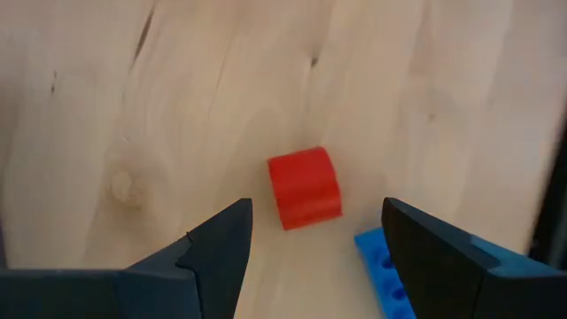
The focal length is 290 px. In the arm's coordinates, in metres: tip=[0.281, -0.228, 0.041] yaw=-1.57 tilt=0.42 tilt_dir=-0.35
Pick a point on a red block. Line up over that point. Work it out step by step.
Red block: at (306, 187)
Going straight down, the gripper lands at: (297, 203)
Gap right in the image ≈ 0.005 m
Gap up in the image ≈ 0.008 m
Image right, in the arm's axes = (cos(yaw), sin(yaw)) = (cos(-1.57), sin(-1.57)) = (0.001, -1.000)
Image up, in the arm's axes = (-sin(yaw), cos(yaw)) = (1.000, 0.001)
Move = gap right × image right + gap up × image up = 0.005 × (0.001, -1.000) + 0.008 × (1.000, 0.001) = (0.008, -0.005) m
Target = tip + move = (0.281, -0.228) + (0.008, -0.005) = (0.289, -0.233) m
Distance to move = √(0.008² + (-0.005)²) = 0.009 m
Lined up to begin with (within 0.02 m)? 0.009 < 0.02, so yes
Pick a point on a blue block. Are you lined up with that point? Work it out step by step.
Blue block: at (383, 274)
Going straight down, the gripper lands at: (297, 203)
Gap right in the image ≈ 0.048 m
Gap up in the image ≈ -0.039 m
Image right, in the arm's axes = (cos(yaw), sin(yaw)) = (cos(-1.57), sin(-1.57)) = (0.001, -1.000)
Image up, in the arm's axes = (-sin(yaw), cos(yaw)) = (1.000, 0.001)
Move = gap right × image right + gap up × image up = 0.048 × (0.001, -1.000) + (-0.039) × (1.000, 0.001) = (-0.039, -0.048) m
Target = tip + move = (0.281, -0.228) + (-0.039, -0.048) = (0.242, -0.276) m
Distance to move = √((-0.039)² + (-0.048)²) = 0.062 m
Lined up (within 0.02 m)? 0.062 ≥ 0.02, so no
